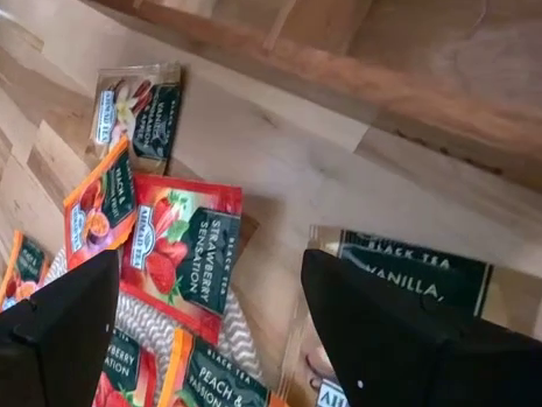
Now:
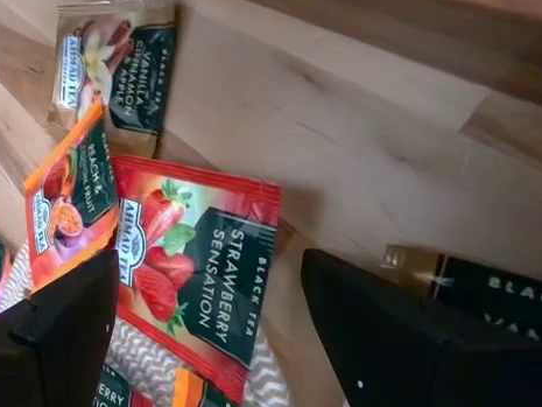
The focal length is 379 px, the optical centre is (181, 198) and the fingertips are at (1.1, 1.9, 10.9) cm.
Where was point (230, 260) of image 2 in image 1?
[211, 241]
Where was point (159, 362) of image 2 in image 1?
[161, 329]
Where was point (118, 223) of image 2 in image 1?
[135, 223]
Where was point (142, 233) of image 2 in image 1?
[153, 229]
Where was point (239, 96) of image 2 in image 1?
[222, 132]
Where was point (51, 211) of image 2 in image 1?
[86, 219]
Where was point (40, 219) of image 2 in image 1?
[76, 226]
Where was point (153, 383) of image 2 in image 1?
[157, 346]
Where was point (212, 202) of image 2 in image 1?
[201, 203]
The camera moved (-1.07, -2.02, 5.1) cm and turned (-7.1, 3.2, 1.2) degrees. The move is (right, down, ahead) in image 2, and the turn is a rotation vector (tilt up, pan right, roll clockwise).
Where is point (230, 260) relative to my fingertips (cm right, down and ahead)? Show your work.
Same point in image 1: (211, 241)
Lens distortion: small
With the camera's turn undone = (211, 241) rotated by (7.1, -3.2, -1.2) degrees = (190, 193)
Parallax in y = 193 − 260 = -67 px
Pixels from centre = 193 − 198 = -5 px
Depth = (focal length × move down − pixels from centre × move ahead) ÷ parallax = (379 × (-2.02) − (-5) × 5.1) ÷ (-67) = (-765.58 − (-25.5)) ÷ (-67) = -740.08 ÷ (-67) = 11.0 cm
Right of the camera = (x − centre x) × depth ÷ focal length = (230 − 181) × 11.0 ÷ 379 = 1.4 cm
Down from the camera = (y − centre y) × depth ÷ focal length = (260 − 198) × 11.0 ÷ 379 = 1.8 cm
Offset = (right, down, depth) − fingertips = (1.4, 1.8, 11.0) − (1.1, 1.9, 10.9) = (0.3, -0.1, 0.1) cm
Between the fingers? yes
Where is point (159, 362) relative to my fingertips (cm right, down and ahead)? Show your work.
Same point in image 1: (161, 329)
Lens distortion: small
With the camera's turn undone = (161, 329) rotated by (7.1, -3.2, -1.2) degrees = (143, 279)
Parallax in y = 279 − 362 = -83 px
Pixels from centre = 279 − 198 = 81 px
Depth = (focal length × move down − pixels from centre × move ahead) ÷ parallax = (379 × (-2.02) − 81 × 5.1) ÷ (-83) = (-765.58 − 413.1) ÷ (-83) = -1178.68 ÷ (-83) = 14.2 cm
Right of the camera = (x − centre x) × depth ÷ focal length = (159 − 181) × 14.2 ÷ 379 = -0.8 cm
Down from the camera = (y − centre y) × depth ÷ focal length = (362 − 198) × 14.2 ÷ 379 = 6.1 cm
Offset = (right, down, depth) − fingertips = (-0.8, 6.1, 14.2) − (1.1, 1.9, 10.9) = (-1.9, 4.2, 3.3) cm
Between the fingers? no
